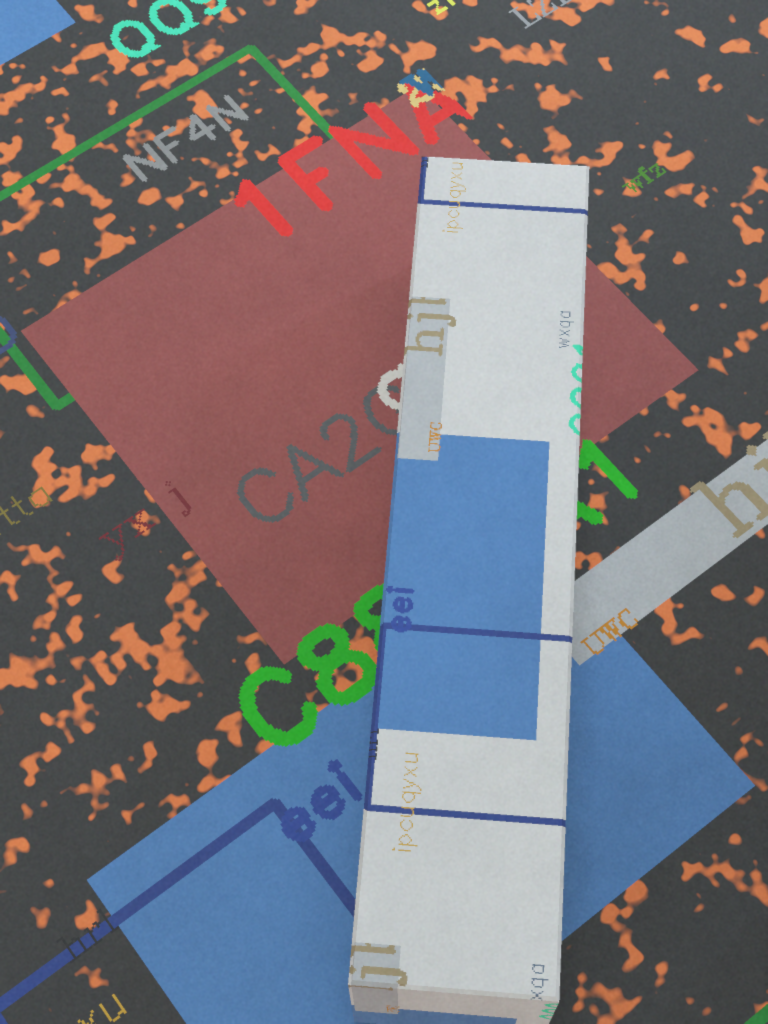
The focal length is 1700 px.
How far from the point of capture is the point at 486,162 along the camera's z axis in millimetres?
420

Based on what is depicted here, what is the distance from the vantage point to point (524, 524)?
1.236ft

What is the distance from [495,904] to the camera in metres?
0.340

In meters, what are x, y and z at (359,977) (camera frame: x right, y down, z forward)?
(-0.005, 0.092, 0.335)

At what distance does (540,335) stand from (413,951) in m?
0.146

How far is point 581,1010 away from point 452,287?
16.9 centimetres

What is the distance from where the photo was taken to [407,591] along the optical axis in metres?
0.370

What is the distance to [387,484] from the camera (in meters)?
0.434

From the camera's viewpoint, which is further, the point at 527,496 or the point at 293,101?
the point at 293,101

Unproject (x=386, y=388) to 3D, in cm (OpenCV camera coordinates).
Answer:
(0.1, -3.3, 44.6)

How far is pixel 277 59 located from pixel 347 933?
25.4 cm

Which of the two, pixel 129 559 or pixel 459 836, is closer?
pixel 459 836

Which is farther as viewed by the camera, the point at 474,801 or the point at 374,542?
the point at 374,542

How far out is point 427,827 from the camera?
34.7cm

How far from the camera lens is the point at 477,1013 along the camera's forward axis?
1.157ft

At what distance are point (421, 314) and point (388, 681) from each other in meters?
0.092

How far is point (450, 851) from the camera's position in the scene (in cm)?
34.5
